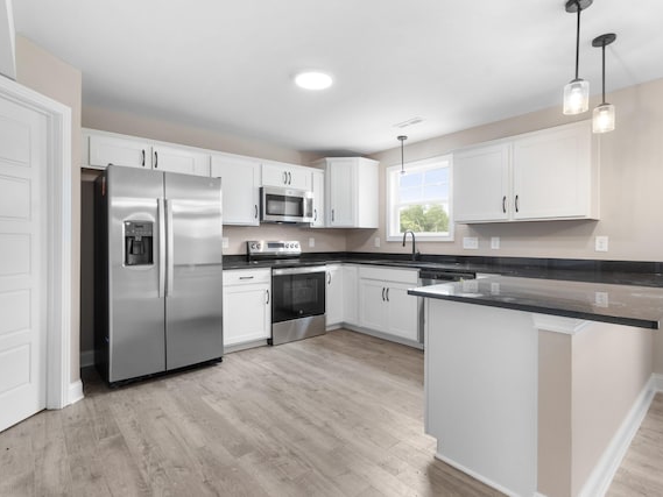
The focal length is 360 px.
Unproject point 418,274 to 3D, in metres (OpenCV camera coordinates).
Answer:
(0.89, 0.26, 3.61)

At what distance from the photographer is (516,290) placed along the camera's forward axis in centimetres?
174

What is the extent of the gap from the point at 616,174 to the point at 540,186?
0.55 meters

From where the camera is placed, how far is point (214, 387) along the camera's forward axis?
2727mm

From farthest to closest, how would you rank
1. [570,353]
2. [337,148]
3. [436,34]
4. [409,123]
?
[337,148], [409,123], [436,34], [570,353]

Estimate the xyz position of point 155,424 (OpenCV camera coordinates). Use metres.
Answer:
(-1.07, 1.07, 2.17)

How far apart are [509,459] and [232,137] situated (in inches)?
154

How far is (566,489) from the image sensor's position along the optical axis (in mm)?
1325

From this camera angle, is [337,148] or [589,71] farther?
[337,148]

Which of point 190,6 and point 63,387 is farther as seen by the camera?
point 63,387

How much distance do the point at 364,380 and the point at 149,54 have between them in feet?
9.11

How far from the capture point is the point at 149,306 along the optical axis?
9.28 ft

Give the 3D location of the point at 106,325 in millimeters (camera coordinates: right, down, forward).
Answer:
(-1707, 584, 2712)

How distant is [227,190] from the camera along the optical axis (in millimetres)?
3763

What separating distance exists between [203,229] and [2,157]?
1.35 metres

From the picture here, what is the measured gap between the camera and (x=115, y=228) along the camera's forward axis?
2678 mm

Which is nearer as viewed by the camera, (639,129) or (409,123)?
(639,129)

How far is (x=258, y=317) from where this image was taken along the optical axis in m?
3.65

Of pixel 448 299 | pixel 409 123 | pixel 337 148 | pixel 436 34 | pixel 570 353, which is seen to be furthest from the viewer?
pixel 337 148

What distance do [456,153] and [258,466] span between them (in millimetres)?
3151

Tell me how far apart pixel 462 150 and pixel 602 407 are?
2.53 meters

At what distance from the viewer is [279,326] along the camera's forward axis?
3.80 meters

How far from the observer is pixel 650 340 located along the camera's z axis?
2.65m
